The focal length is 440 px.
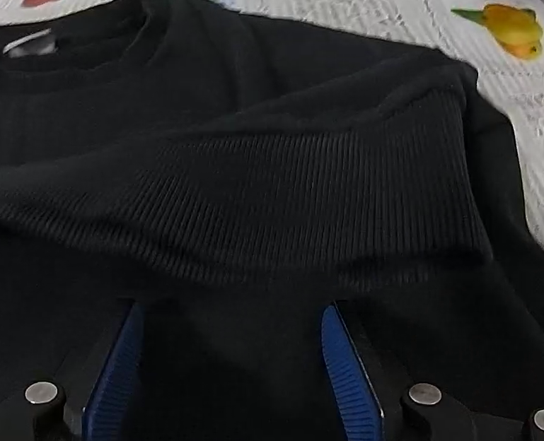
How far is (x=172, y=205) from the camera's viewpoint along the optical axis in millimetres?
147

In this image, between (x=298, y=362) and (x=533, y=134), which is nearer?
(x=298, y=362)

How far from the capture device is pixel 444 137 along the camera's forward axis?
15.8cm

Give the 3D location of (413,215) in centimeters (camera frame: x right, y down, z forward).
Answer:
(5.0, -0.1, 14.8)

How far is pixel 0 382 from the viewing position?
13.1cm

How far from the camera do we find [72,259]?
16.0 cm

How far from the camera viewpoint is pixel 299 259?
0.484 ft

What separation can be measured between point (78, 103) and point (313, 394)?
191 mm

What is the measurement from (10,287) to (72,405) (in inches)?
4.10

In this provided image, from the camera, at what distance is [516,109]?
23.3cm

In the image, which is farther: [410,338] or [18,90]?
[18,90]

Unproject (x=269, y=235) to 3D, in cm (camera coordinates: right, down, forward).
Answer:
(-0.1, 0.5, 14.9)

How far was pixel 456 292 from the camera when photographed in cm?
14.7

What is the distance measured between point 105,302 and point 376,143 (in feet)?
0.39

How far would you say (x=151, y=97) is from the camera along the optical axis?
0.22 metres

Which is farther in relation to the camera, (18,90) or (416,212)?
(18,90)

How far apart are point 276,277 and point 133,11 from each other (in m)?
0.22
